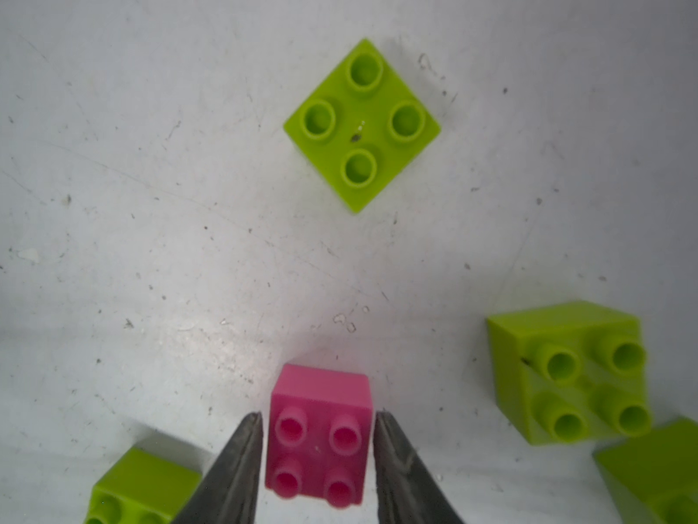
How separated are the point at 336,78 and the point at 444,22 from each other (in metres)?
0.044

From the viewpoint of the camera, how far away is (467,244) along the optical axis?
10.4 centimetres

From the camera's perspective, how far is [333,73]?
8.1 centimetres

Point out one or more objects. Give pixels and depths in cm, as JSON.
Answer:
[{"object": "pink brick", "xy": [319, 436], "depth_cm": 8.7}]

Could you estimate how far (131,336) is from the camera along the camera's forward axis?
10.5 centimetres

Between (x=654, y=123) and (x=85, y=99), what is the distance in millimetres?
190

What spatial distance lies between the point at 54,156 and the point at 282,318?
0.334 ft

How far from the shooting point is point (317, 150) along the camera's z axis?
3.25 inches

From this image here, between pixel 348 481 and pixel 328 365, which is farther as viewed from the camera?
pixel 328 365

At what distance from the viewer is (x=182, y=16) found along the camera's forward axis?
9.5cm

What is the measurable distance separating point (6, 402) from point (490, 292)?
19.4 centimetres

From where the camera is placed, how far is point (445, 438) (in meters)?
0.110

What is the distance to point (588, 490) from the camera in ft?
0.365

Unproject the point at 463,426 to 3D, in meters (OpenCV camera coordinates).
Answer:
(0.040, 0.055, 0.109)

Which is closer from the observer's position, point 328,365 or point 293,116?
point 293,116

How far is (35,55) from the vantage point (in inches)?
3.75

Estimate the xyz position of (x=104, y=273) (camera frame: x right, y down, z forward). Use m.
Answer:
(-0.093, 0.004, 0.103)

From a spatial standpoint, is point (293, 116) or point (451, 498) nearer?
point (293, 116)
